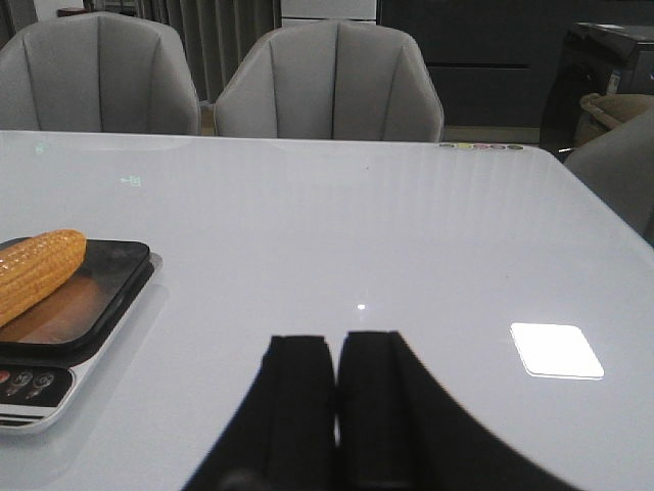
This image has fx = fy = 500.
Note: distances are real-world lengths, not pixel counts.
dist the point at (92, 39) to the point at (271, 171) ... 68.6 cm
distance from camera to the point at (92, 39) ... 113.3 cm
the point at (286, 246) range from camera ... 53.6 cm
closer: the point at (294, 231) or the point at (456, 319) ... The point at (456, 319)
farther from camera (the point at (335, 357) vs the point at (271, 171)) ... The point at (271, 171)
